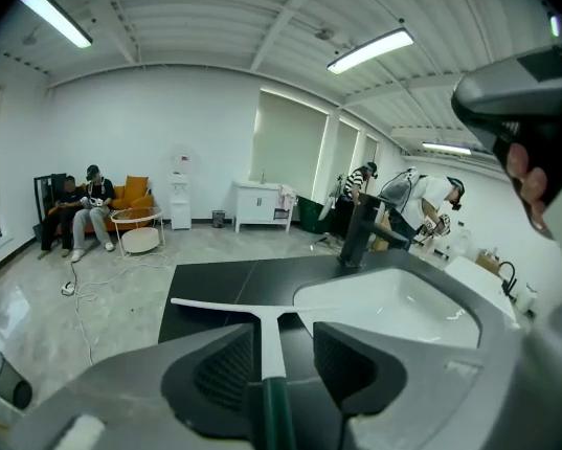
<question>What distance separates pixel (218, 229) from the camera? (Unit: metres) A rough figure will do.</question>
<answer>2.46</answer>
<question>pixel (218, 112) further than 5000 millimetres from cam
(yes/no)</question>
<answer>No.</answer>
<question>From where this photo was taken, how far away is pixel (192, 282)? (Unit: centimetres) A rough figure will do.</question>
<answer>24</answer>
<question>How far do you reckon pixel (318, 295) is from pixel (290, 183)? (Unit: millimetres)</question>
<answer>3067</answer>
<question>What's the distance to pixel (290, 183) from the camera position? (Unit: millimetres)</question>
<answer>3192</answer>
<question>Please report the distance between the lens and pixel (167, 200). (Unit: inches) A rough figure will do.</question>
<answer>90</answer>
